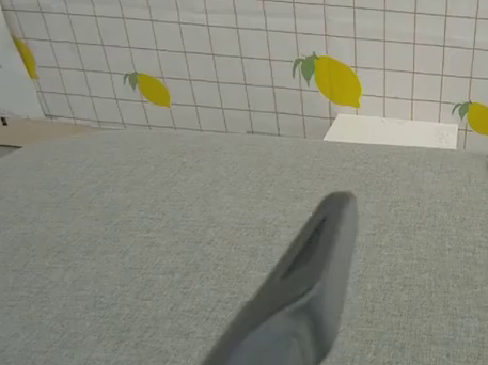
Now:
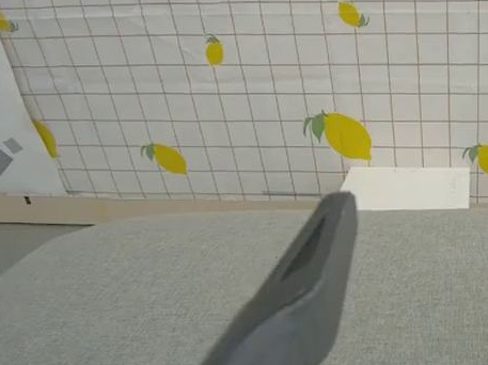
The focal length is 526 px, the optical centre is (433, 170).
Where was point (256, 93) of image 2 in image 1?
[247, 28]
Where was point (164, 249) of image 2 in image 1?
[143, 161]
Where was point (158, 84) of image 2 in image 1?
[146, 11]
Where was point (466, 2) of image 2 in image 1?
out of view
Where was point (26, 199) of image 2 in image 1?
[2, 119]
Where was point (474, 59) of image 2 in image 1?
[473, 12]
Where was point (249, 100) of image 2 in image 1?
[239, 35]
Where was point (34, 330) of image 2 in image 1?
[3, 226]
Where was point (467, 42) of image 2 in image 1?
out of view
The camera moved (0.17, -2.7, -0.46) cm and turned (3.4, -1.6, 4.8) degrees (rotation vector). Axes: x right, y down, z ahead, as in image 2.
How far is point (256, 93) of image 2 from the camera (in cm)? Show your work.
Same point in image 1: (247, 28)
Lens distortion: small
With the camera's turn undone = (247, 28) rotated by (-3.4, 1.6, -4.8) degrees = (256, 77)
Shift in y = 77 - 93 = -16 px
Pixels from centre = 77 - 170 = -93 px
Depth = (focal length · move down - pixels from centre · move ahead) / shift = (526 · (-2.7) - (-93) · (-0.46)) / (-16) = (-1420.2 - 42.78) / (-16) = -1462.98 / (-16) = 91.4 cm
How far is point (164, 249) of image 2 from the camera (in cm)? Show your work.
Same point in image 1: (143, 161)
Lens distortion: small
With the camera's turn undone = (143, 161) rotated by (-3.4, 1.6, -4.8) degrees = (163, 215)
Shift in y = 215 - 249 = -34 px
Pixels from centre = 215 - 170 = 45 px
Depth = (focal length · move down - pixels from centre · move ahead) / shift = (526 · (-2.7) - 45 · (-0.46)) / (-34) = (-1420.2 - (-20.7)) / (-34) = -1399.5 / (-34) = 41.2 cm
